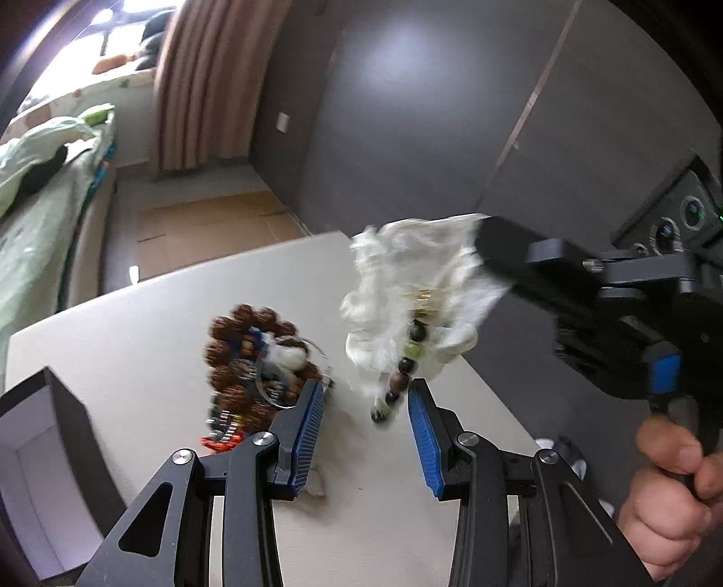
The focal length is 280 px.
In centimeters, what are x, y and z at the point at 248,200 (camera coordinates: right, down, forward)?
(-53.0, -52.3, 112.6)

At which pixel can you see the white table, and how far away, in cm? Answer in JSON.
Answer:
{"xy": [136, 316], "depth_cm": 17.9}

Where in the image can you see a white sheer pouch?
(407, 289)

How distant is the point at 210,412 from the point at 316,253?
200 millimetres

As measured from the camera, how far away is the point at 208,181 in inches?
44.97

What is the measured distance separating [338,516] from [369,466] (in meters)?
0.042

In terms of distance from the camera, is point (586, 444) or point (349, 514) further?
point (586, 444)

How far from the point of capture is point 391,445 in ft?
0.607

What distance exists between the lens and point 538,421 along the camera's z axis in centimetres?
52.2

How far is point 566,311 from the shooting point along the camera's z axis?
0.237 ft

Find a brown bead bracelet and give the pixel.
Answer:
(235, 343)

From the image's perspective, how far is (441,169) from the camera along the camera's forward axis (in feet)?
1.838

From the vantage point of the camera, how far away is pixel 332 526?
136 mm

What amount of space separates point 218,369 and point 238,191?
4.227 ft

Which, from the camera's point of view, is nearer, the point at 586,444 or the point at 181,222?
the point at 586,444

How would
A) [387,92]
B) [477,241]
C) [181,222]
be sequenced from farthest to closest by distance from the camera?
[181,222] → [387,92] → [477,241]

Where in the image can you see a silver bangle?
(289, 384)

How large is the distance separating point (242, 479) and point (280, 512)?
0.360ft

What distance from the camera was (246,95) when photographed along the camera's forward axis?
1005mm

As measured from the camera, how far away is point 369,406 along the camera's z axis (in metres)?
0.203

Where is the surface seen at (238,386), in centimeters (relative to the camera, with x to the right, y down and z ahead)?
(-7.6, 4.4, 15.3)
